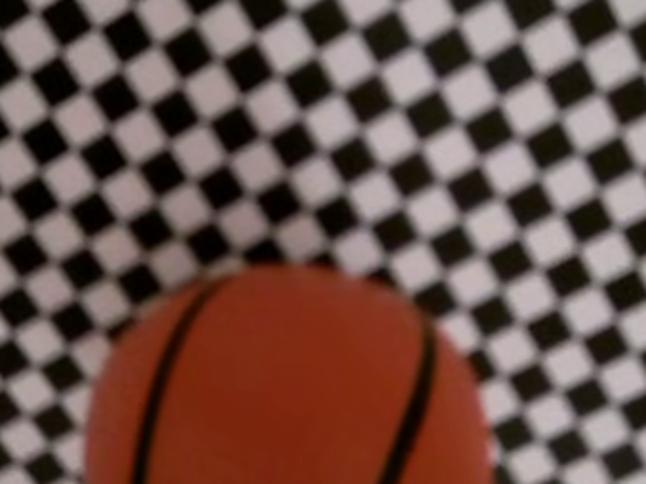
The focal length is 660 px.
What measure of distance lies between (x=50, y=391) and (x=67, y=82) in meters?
0.054

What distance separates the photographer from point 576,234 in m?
0.109

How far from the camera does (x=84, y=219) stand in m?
0.104

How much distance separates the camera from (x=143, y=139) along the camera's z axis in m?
0.100

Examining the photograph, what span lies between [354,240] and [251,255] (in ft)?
0.055

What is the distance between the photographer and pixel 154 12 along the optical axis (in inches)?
3.70

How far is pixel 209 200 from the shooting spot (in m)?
0.104

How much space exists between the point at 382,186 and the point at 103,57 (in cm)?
4.7

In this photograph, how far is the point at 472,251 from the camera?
109 millimetres

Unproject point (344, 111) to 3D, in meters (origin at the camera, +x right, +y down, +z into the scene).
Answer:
(0.003, -0.020, 0.100)

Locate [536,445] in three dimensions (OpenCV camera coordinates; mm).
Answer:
(36, 35, 121)

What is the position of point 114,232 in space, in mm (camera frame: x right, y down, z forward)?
(-34, -1, 105)

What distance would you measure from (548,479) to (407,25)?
0.082 metres

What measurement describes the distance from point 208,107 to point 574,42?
0.181 feet

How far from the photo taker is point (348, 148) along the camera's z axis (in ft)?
0.336

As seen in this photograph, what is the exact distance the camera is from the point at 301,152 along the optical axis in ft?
0.335

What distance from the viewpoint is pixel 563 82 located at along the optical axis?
0.101m
